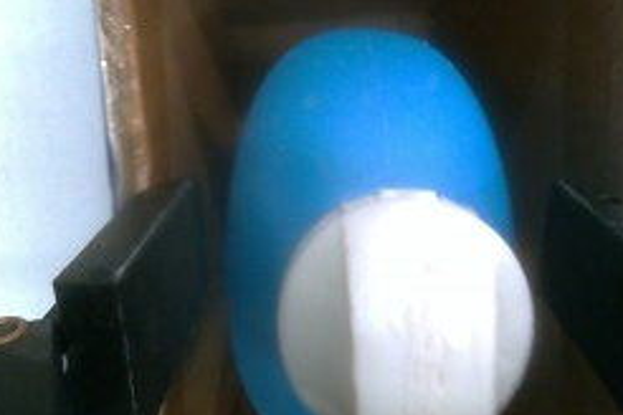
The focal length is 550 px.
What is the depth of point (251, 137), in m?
0.100
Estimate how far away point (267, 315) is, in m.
0.084
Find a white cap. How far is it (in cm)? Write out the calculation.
Location: (406, 299)
Opposite edges: (282, 292), (519, 382)
Apparent size = sqrt((519 - 282)^2 + (382 - 292)^2) = 254 px
Actual size: about 3.1 cm
Distance from the camera = focal length * actual size / apparent size = 550 * 3.1 / 254 = 6.7 cm
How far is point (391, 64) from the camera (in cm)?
10.0
